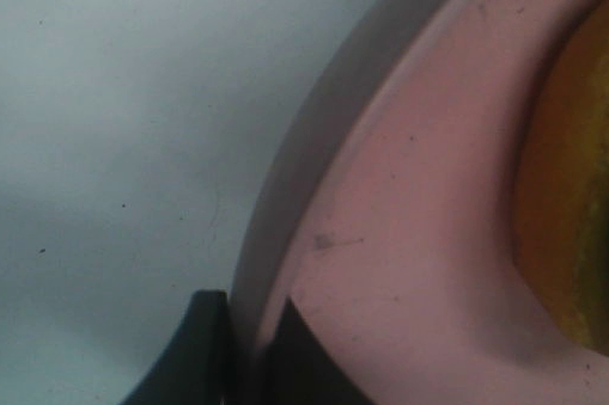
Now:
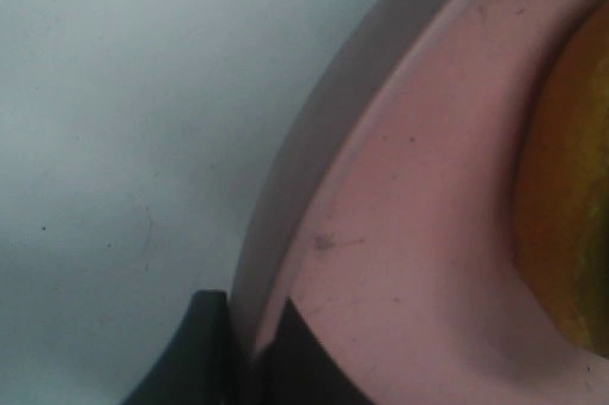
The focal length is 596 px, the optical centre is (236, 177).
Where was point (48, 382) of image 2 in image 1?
[123, 339]
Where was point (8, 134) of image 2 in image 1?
[92, 115]
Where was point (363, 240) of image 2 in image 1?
moved
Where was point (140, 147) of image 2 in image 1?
[210, 125]
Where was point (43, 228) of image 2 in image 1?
[121, 202]
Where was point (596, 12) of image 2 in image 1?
moved
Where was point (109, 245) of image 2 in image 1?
[179, 216]
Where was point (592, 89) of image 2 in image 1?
moved
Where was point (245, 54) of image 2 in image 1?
[312, 32]
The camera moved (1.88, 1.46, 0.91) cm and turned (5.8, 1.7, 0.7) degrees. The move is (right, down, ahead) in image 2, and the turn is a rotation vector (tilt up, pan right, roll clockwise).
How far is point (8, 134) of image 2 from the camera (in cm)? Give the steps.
Match in image 1: (92, 115)
Lens distortion: small
With the camera's turn undone = (92, 115) rotated by (-5.8, -1.7, -0.7) degrees = (74, 177)
Disparity in x = 74 - 8 = 66 px
Pixels from centre = 74 - 236 = -162 px
Depth = (focal length × move right - pixels from centre × move ahead) / disparity = (596 × 1.88 - (-162) × 0.91) / 66 = (1120.48 - (-147.42)) / 66 = 1267.9 / 66 = 19.2 cm
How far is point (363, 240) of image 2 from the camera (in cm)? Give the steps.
Match in image 1: it moved, so can't triangulate
Depth ≈ 11.7 cm
